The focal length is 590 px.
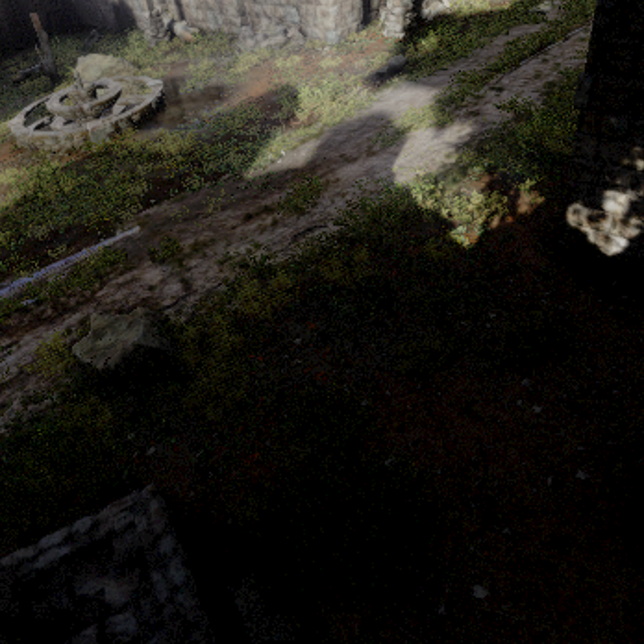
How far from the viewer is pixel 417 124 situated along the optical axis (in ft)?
40.6

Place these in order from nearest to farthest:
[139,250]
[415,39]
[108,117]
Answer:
[139,250]
[108,117]
[415,39]

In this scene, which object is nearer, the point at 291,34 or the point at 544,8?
the point at 544,8

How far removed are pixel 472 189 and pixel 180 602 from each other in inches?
321

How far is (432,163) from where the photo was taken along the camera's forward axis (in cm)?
1108

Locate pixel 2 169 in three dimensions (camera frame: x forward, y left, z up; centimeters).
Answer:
(1440, 804, 386)

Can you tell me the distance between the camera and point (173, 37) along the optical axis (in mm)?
22507

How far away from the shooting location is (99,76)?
60.7 feet

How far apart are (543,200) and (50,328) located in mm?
8296

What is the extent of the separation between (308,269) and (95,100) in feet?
31.0

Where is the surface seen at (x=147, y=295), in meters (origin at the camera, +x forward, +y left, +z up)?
(9.48, 2.83, 0.45)

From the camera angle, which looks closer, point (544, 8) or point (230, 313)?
point (230, 313)

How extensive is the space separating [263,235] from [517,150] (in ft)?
16.8

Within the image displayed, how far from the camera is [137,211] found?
38.3 ft

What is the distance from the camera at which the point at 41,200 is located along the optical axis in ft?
40.8

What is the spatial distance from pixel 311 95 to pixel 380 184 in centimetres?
430

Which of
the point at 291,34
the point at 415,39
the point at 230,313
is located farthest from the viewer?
the point at 291,34

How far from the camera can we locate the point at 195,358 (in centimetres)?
817

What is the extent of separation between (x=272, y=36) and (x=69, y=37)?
48.5 ft

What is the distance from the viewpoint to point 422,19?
58.8 feet

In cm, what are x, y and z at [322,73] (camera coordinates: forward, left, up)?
(1582, -3, 685)

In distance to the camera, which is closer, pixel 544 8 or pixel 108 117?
pixel 108 117

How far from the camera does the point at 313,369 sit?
787 centimetres
